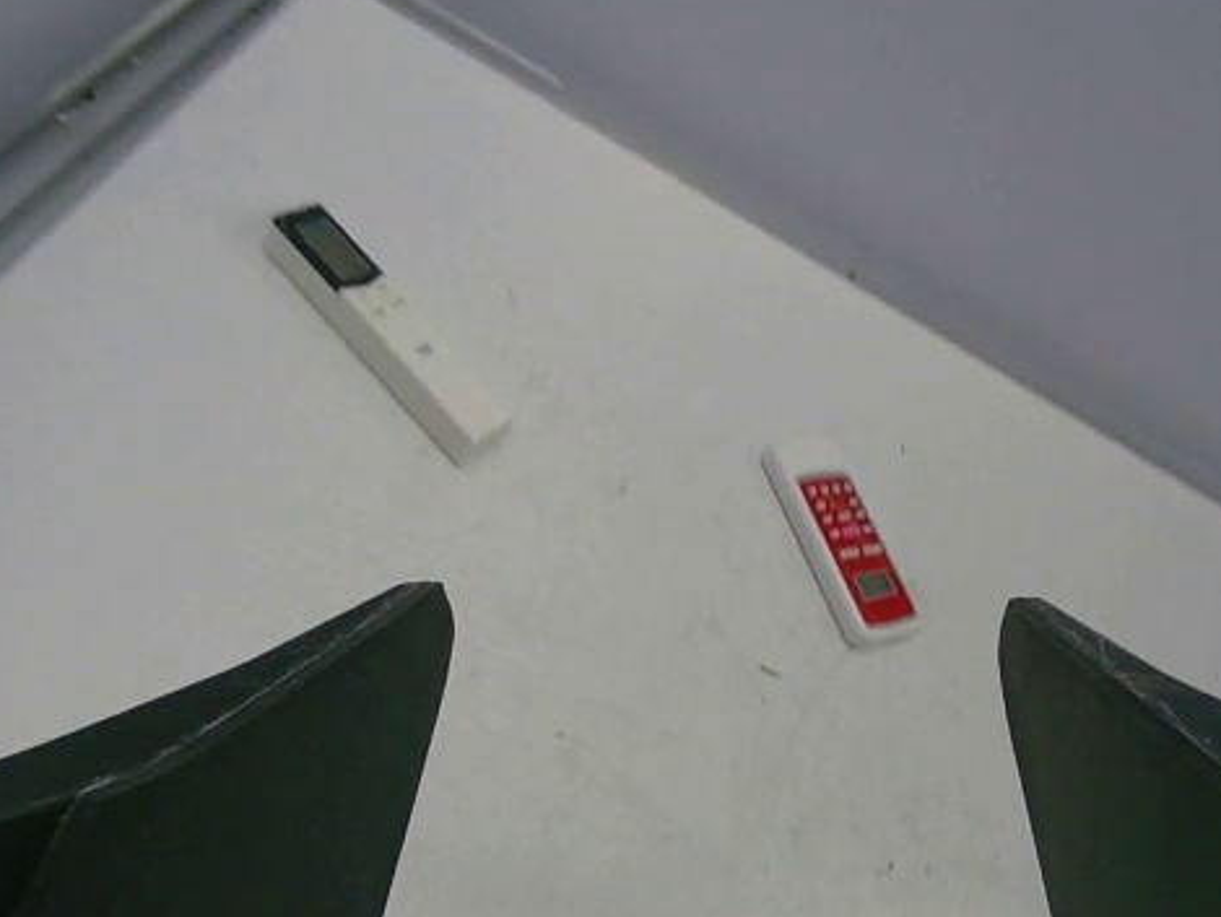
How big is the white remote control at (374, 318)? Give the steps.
Actual size ≈ 15.6 cm
Endpoints: (280, 213), (486, 443)
Apparent size = √((486 - 280)² + (443 - 213)²) = 309 px
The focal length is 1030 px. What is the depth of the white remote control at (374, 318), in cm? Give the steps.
Distance from the camera = focal length × actual size / apparent size = 1030 × 15.6 / 309 = 52.0 cm
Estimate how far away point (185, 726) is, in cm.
9.2
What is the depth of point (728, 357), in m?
0.648
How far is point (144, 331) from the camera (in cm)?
45.0
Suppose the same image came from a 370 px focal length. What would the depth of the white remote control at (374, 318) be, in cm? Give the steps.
Distance from the camera = focal length × actual size / apparent size = 370 × 15.6 / 309 = 18.7 cm
